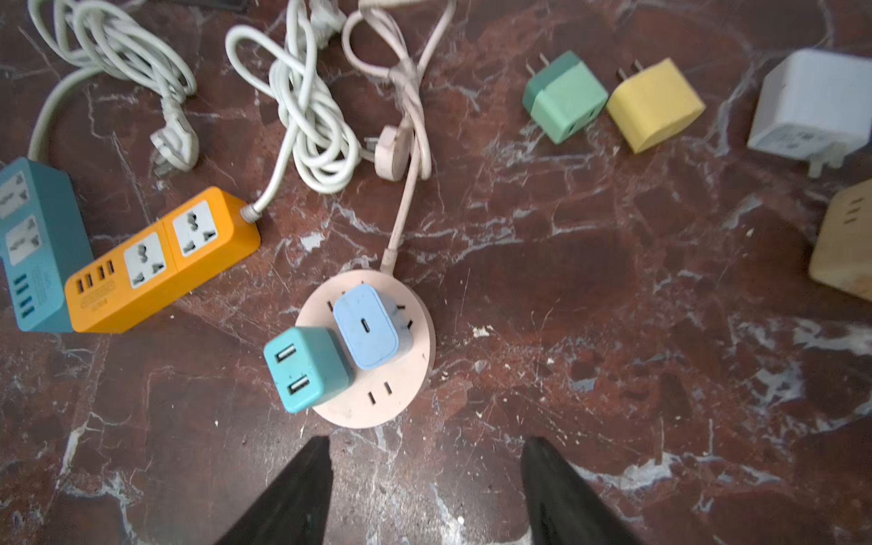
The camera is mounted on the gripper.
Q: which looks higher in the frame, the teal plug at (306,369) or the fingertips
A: The teal plug at (306,369)
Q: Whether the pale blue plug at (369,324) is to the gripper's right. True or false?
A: False
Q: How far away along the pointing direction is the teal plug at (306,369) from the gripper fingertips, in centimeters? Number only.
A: 6.6
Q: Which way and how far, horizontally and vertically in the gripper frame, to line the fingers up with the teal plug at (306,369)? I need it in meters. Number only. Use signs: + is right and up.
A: -0.067, -0.031
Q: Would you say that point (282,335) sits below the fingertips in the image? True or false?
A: False
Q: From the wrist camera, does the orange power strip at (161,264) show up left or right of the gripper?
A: left
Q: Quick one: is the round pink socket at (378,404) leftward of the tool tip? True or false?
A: True
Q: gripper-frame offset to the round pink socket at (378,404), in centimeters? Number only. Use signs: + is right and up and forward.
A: -3.4, -7.6, 8.4
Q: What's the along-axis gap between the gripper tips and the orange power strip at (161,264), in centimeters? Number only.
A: 16.3
